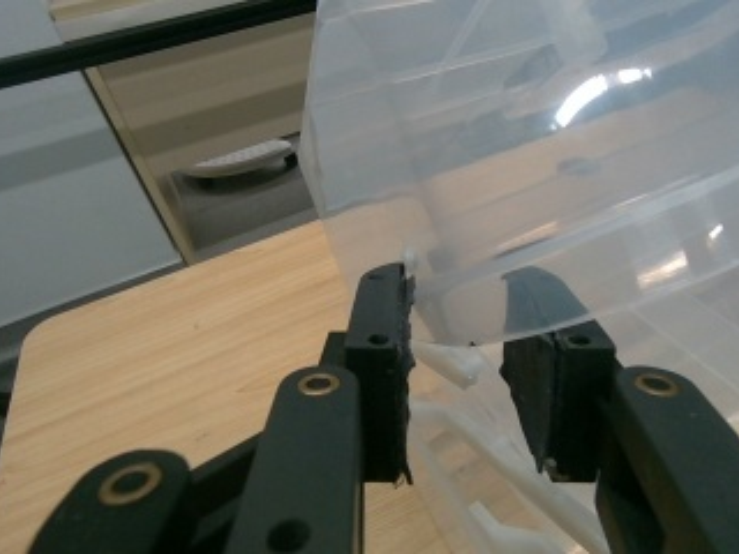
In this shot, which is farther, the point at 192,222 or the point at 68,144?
the point at 192,222

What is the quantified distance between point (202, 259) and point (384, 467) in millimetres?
1623

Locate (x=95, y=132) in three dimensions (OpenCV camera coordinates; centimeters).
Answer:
(-65.6, -34.8, 124.8)

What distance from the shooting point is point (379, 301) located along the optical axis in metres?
0.094

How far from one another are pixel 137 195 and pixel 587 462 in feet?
4.762

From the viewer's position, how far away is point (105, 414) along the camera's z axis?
0.370 m

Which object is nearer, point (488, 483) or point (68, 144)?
point (488, 483)

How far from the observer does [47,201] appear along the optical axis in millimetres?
1284

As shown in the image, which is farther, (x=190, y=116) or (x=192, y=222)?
(x=192, y=222)

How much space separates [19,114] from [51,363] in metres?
1.014

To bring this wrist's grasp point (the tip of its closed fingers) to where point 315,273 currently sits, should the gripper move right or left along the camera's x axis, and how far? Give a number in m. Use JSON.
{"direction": "left", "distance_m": 0.065}

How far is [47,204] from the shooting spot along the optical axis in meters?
1.286

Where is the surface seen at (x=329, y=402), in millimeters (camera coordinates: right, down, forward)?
(-5, 17, 69)

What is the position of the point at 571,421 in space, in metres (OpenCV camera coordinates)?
(0.033, 0.024, 0.080)

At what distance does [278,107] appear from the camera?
55.35 inches

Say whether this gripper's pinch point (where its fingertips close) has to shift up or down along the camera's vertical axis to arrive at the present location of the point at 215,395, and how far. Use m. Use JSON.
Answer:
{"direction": "down", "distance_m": 0.077}

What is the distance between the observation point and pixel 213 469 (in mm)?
68

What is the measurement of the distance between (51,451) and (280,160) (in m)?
1.756

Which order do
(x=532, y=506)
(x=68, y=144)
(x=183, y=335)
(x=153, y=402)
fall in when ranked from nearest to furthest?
(x=532, y=506), (x=153, y=402), (x=183, y=335), (x=68, y=144)

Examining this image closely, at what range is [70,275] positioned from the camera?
1.400 metres

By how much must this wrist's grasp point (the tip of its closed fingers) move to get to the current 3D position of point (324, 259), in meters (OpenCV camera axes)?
(-0.058, -0.023, 0.357)

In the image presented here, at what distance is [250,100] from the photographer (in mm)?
1369

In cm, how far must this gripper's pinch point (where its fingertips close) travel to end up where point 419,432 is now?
21.9

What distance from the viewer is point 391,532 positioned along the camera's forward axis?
0.268m

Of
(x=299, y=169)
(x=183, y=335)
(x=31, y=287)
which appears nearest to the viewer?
(x=183, y=335)

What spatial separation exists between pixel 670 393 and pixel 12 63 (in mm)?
1086

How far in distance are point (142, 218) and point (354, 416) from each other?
4.829ft
